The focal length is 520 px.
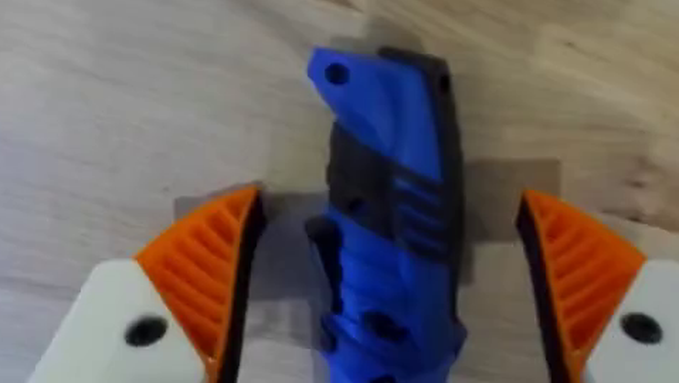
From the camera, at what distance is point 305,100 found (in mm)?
190

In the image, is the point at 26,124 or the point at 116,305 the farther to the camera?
the point at 26,124

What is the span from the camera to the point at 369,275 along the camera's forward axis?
186 mm

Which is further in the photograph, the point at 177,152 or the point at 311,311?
the point at 311,311

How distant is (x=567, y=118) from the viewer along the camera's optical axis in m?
0.19

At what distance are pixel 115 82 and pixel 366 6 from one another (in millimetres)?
91

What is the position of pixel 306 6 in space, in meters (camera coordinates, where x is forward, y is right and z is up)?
(0.180, -0.011, 0.063)

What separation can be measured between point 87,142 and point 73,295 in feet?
0.21

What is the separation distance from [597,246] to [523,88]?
0.211 ft

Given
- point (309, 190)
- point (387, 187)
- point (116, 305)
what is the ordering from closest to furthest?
point (116, 305), point (387, 187), point (309, 190)

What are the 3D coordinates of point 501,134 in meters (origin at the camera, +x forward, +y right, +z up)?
(0.195, 0.062, 0.022)

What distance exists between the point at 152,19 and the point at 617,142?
177mm

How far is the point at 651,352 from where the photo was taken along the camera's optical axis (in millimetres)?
122

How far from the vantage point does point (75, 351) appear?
13.9 centimetres

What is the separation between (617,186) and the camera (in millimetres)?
202

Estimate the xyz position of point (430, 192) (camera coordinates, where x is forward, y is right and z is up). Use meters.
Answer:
(0.180, 0.032, 0.000)

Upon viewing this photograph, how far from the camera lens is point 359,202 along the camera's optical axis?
7.17 inches

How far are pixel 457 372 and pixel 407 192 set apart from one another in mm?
99

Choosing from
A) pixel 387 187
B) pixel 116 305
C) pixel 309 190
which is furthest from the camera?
pixel 309 190

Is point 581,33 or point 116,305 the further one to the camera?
point 581,33

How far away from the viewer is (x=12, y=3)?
0.587 feet

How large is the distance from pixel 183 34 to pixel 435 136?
0.304ft

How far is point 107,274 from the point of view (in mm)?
164
